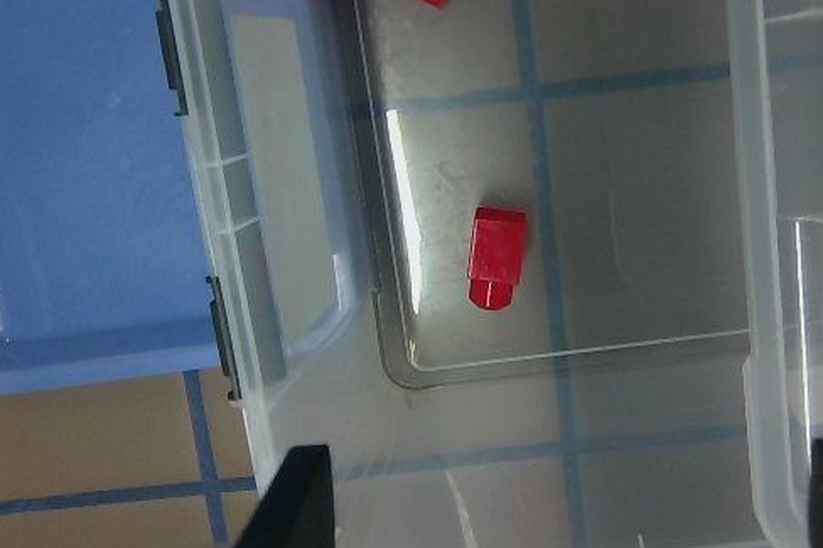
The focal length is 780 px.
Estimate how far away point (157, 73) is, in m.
0.46
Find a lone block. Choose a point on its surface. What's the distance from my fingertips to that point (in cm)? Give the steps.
Where the fingertips would meet: pixel (565, 456), depth ~ 16.0 cm
Lone block: pixel (496, 258), depth ~ 45.5 cm
Ahead = object depth - fingertip depth = 45.5 - 16.0 = 29.5 cm
Right of the fingertips ~ -1.9 cm
Down from the fingertips ~ -0.8 cm
Distance = sqrt(ahead**2 + right**2 + down**2) = sqrt(29.5**2 + (-1.9)**2 + (-0.8)**2) = 29.6 cm
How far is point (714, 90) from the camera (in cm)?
47.2
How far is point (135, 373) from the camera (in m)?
0.46
